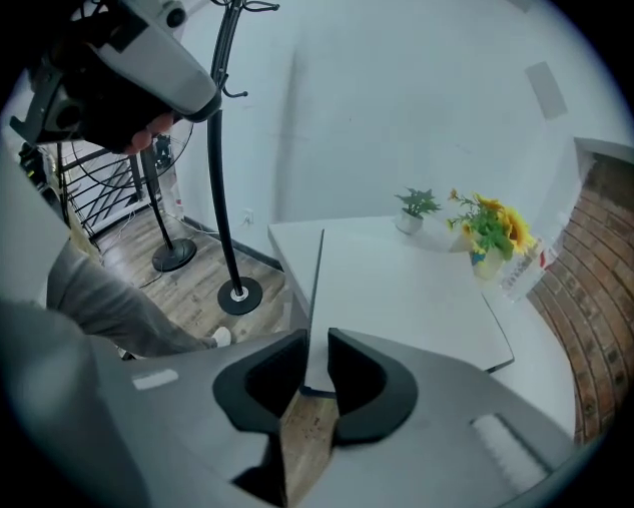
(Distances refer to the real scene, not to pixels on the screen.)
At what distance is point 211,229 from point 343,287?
60.78 inches

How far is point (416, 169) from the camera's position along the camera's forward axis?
52.2 cm

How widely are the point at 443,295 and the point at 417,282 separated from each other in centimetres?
4.1

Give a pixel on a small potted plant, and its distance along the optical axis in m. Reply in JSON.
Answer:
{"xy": [417, 206], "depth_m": 0.274}

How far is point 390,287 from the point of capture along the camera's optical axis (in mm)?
164

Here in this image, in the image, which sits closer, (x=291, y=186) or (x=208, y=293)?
(x=291, y=186)

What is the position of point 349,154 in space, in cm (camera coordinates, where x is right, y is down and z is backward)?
(14.2, -44.0, -59.4)

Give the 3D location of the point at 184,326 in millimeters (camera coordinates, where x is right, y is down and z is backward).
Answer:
(-829, 456, -720)

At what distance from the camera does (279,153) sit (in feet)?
2.29

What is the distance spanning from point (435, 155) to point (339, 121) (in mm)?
430

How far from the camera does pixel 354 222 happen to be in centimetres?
29.6

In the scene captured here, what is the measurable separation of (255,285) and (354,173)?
0.93 meters

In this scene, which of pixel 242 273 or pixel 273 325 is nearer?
pixel 273 325

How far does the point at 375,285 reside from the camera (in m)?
0.17

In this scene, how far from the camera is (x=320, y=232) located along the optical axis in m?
0.24

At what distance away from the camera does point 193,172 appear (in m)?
0.98

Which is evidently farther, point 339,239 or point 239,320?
point 239,320

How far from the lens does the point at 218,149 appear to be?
0.41 meters
